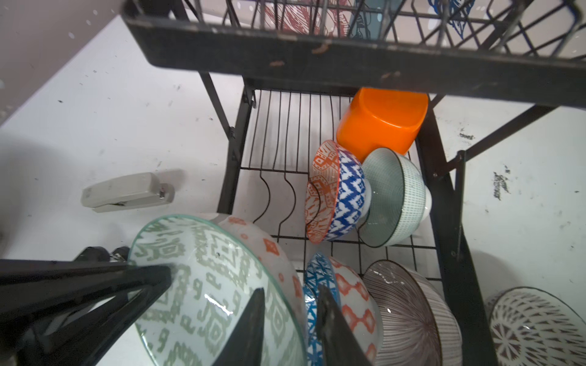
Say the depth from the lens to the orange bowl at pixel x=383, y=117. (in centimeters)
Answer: 25.1 centimeters.
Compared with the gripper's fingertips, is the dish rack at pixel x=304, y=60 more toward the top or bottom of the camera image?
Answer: The dish rack at pixel x=304, y=60 is nearer the top of the camera image than the gripper's fingertips.
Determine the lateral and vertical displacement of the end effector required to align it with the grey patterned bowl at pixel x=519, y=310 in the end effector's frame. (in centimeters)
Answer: Go 27.5 centimeters right and 15.5 centimeters down.
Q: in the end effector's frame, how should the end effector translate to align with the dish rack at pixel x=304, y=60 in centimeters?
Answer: 0.6 centimeters right and 9.0 centimeters up.
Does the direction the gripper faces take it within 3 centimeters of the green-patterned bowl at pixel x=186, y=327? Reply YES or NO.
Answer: NO.
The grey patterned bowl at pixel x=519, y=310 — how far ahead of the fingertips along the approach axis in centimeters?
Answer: Approximately 8.9 centimeters.
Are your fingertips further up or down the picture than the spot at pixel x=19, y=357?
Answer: The fingertips are further up in the picture.
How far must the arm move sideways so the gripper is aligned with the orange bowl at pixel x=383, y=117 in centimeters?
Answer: 11.4 centimeters right, approximately.
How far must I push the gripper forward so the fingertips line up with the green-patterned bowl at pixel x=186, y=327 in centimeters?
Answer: I'd say 1.5 centimeters.
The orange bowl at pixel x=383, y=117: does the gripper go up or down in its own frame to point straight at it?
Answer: It's up.
